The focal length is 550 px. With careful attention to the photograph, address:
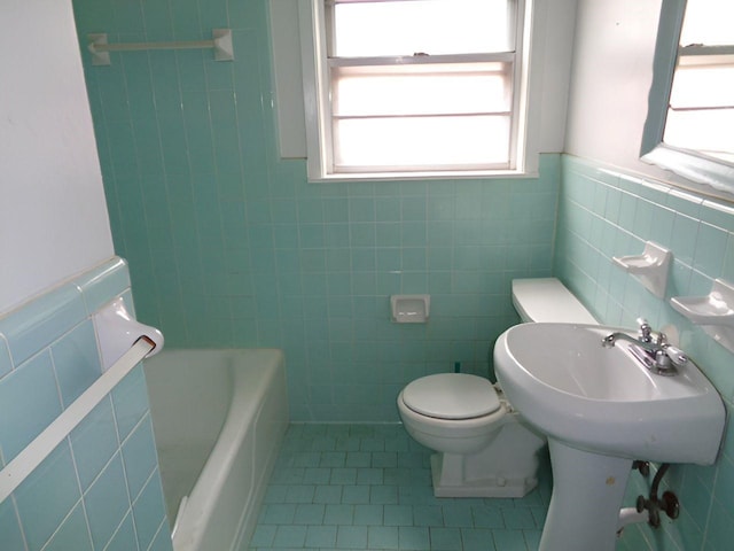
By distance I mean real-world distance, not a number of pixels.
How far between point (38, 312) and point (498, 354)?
101 centimetres

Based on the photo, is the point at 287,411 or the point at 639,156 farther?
the point at 287,411

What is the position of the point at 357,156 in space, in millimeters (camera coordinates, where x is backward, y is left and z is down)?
(-2443, 44, -531)

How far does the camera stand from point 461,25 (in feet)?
7.43

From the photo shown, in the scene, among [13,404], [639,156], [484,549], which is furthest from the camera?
[484,549]

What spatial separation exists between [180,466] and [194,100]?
148 cm

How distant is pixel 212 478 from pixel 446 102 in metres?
1.74

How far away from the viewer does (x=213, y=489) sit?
1.64 metres

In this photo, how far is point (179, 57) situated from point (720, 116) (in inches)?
74.1

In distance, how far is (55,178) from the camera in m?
0.82

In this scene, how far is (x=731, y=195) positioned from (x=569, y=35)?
128cm

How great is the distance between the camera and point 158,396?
2.44 metres

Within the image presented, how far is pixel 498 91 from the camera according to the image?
2.34 m

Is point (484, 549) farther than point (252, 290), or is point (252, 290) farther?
point (252, 290)

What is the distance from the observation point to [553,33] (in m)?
2.13

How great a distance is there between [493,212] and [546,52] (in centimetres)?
66

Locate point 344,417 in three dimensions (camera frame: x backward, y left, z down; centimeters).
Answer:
(-264, 11, 68)

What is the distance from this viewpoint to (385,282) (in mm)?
2420

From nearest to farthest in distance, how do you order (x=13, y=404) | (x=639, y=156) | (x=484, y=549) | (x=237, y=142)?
(x=13, y=404) < (x=639, y=156) < (x=484, y=549) < (x=237, y=142)

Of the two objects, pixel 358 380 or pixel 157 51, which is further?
pixel 358 380

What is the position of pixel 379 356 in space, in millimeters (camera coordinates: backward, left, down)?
(-2531, -56, 375)

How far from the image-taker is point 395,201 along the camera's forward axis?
231cm

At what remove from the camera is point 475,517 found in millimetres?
2023
